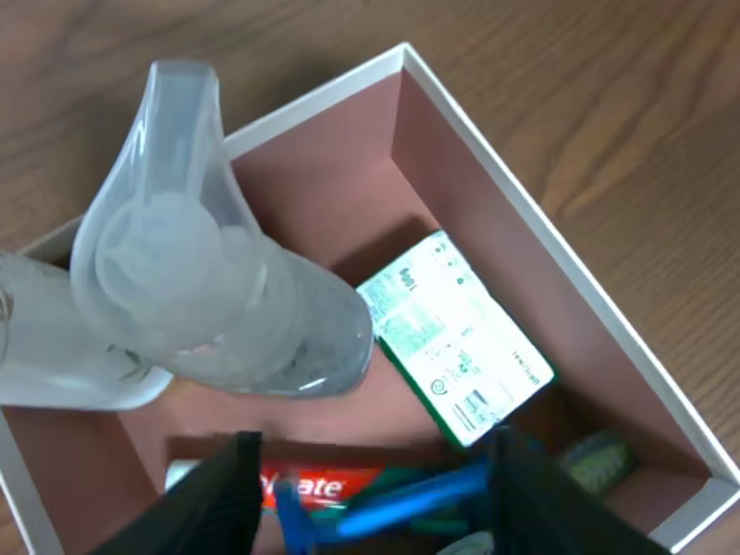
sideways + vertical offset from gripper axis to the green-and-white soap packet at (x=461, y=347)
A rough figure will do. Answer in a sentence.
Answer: Aligning the claw with the green-and-white soap packet at (x=461, y=347) in the gripper's own frame takes 43 mm to the right and 50 mm down.
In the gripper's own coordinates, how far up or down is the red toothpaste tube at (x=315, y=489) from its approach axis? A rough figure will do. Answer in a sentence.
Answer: The gripper's vertical error to the red toothpaste tube at (x=315, y=489), expressed in its own frame, is 102 mm down.
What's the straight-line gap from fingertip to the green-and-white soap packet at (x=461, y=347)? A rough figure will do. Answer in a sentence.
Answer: From the fingertips, the distance to the green-and-white soap packet at (x=461, y=347) comes to 129 mm.
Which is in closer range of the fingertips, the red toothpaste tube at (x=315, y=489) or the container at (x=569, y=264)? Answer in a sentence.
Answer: Among the red toothpaste tube at (x=315, y=489) and the container at (x=569, y=264), the end effector's fingertips are closer to the container.
